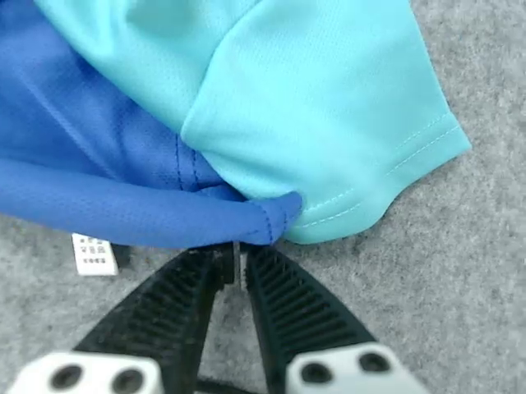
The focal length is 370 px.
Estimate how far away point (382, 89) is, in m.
0.138
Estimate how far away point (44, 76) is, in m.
0.122
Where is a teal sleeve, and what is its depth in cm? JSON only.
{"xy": [329, 130], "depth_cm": 13.0}
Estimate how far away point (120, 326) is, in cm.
8.6
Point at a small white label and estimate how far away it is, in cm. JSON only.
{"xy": [94, 252], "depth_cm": 12.7}
